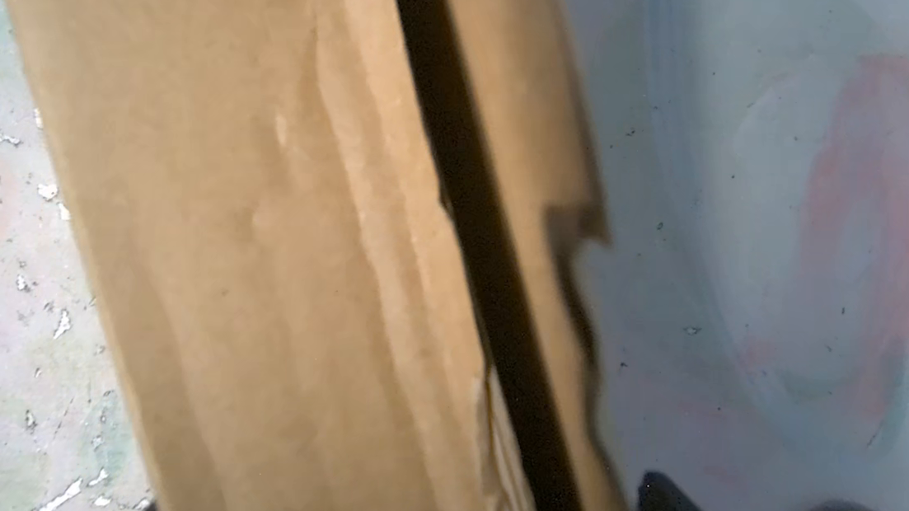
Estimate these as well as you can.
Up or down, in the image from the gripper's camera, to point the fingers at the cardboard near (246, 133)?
Up.
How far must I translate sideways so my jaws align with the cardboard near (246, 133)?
Left 1.9 cm.
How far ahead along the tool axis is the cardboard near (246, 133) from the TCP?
0.6 cm.
